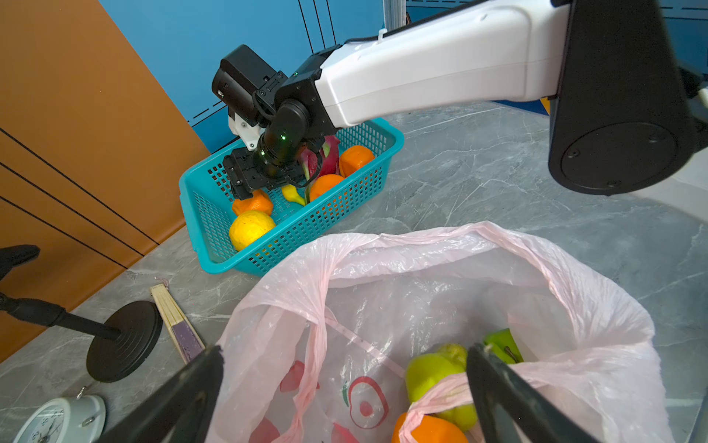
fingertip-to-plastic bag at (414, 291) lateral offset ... 101 millimeters right.
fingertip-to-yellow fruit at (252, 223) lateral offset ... 147 millimeters left.
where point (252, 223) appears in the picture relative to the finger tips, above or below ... Above.
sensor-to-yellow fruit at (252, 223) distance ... 401 millimeters.
